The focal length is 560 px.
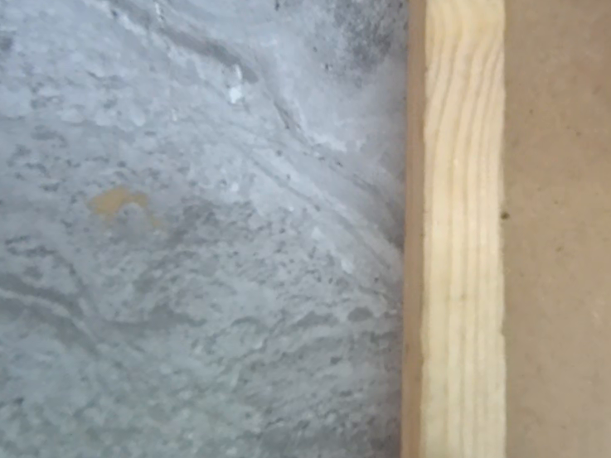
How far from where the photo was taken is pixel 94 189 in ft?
0.369

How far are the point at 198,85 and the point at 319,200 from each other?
1.18 inches

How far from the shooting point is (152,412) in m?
0.109

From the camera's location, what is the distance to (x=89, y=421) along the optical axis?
0.109 meters

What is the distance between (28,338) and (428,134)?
0.075 meters

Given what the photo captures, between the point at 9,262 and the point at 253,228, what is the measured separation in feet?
0.130

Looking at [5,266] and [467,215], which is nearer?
[467,215]

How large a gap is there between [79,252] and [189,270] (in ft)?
0.060

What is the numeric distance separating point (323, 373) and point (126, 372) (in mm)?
34

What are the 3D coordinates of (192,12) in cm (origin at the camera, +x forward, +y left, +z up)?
(11.4, 2.0, 3.8)

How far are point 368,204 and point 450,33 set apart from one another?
0.034 metres

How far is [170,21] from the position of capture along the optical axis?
11.4 centimetres

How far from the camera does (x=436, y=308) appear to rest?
0.088m

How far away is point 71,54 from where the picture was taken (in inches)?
4.50

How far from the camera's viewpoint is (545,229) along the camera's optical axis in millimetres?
101

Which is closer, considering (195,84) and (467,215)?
(467,215)

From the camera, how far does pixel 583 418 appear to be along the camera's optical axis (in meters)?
0.098

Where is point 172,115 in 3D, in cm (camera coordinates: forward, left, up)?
(11.3, 2.3, 2.0)

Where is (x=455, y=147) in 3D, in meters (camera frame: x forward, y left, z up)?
(0.091, -0.025, 0.013)

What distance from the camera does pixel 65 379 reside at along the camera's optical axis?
0.110m

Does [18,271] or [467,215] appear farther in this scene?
[18,271]
